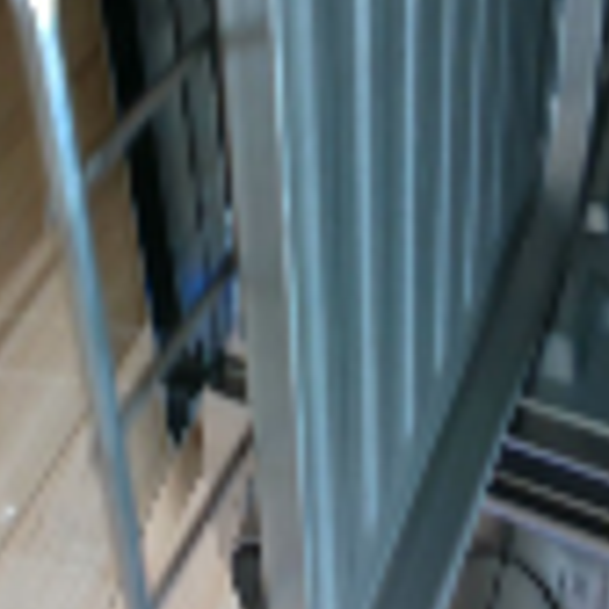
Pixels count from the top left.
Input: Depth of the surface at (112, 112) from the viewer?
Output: Roughly 21.7 cm.
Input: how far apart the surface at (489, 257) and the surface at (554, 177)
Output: Roughly 5.3 cm.
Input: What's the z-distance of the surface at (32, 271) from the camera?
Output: Roughly 21.0 cm.
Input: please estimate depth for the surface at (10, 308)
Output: Roughly 20.4 cm.
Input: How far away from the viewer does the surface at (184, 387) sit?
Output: Roughly 27.3 cm.
